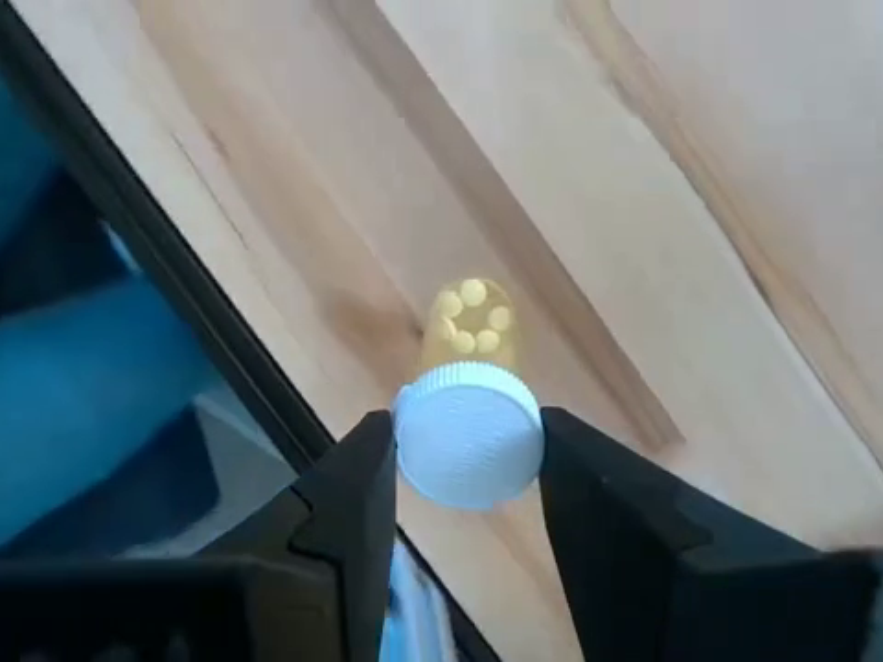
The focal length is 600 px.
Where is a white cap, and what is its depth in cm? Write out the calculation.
Position in the image: (468, 425)
Edges: (469, 363), (469, 508)
Size in the image = 508 - 363 = 145 px
True size ≈ 2.6 cm
Depth = focal length · true size / size in the image = 600 · 2.6 / 145 = 10.8 cm
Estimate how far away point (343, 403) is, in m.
0.193
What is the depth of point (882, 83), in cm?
12.5
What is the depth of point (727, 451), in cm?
15.8
